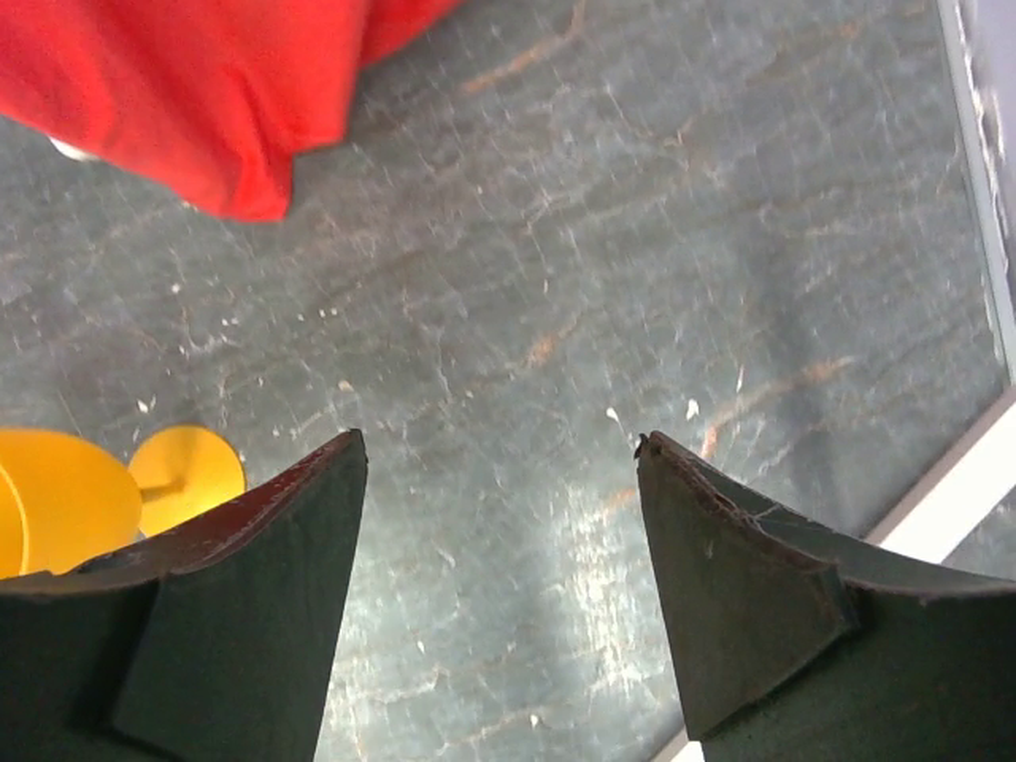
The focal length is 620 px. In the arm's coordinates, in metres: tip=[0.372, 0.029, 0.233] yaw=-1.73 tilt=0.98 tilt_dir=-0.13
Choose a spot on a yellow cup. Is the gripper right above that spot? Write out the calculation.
Yellow cup: at (69, 496)
Where the gripper would land: (517, 444)
Gap right in the image: about -0.167 m
Gap up in the image: about -0.018 m
Image right, in the arm's axes = (cos(yaw), sin(yaw)) = (cos(-1.73), sin(-1.73)) = (-0.159, -0.987)
Image up, in the arm's axes = (-sin(yaw), cos(yaw)) = (0.987, -0.159)
Move = gap right * image right + gap up * image up = -0.167 * (-0.159, -0.987) + (-0.018) * (0.987, -0.159) = (0.009, 0.168) m
Target = tip + move = (0.372, 0.029) + (0.009, 0.168) = (0.381, 0.197) m
Length of the move = sqrt(0.009^2 + 0.168^2) = 0.168 m
Lined up (within 0.02 m)? 0.168 >= 0.02, so no
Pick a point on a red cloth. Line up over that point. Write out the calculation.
Red cloth: at (196, 94)
Where the gripper would land: (517, 444)
Gap right in the image: about -0.143 m
Gap up in the image: about 0.158 m
Image right, in the arm's axes = (cos(yaw), sin(yaw)) = (cos(-1.73), sin(-1.73)) = (-0.159, -0.987)
Image up, in the arm's axes = (-sin(yaw), cos(yaw)) = (0.987, -0.159)
Move = gap right * image right + gap up * image up = -0.143 * (-0.159, -0.987) + 0.158 * (0.987, -0.159) = (0.179, 0.116) m
Target = tip + move = (0.372, 0.029) + (0.179, 0.116) = (0.551, 0.145) m
Length of the move = sqrt(0.179^2 + 0.116^2) = 0.213 m
Lined up already (within 0.02 m)? 0.213 >= 0.02, so no
